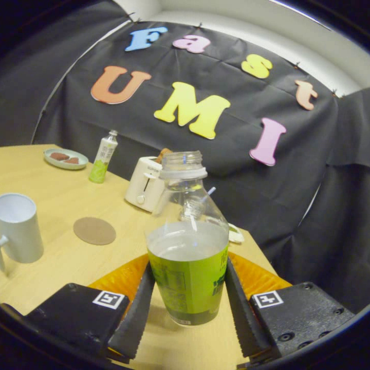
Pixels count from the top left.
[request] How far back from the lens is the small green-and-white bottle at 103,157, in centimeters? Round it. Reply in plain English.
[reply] The small green-and-white bottle at 103,157 is at a depth of 54cm.
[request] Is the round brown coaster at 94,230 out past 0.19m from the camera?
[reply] Yep
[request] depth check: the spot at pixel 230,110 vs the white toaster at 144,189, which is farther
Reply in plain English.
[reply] Looking at the spot at pixel 230,110 and the white toaster at 144,189, the one further back is the spot at pixel 230,110.
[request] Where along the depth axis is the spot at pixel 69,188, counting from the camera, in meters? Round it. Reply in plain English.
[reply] The spot at pixel 69,188 lies at roughly 0.43m from the camera.
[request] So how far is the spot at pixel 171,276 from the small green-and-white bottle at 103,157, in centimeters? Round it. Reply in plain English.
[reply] Going straight from the spot at pixel 171,276 to the small green-and-white bottle at 103,157 covers 56cm.
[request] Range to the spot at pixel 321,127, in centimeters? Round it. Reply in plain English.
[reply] Looking through the camera, the spot at pixel 321,127 is about 68cm away.
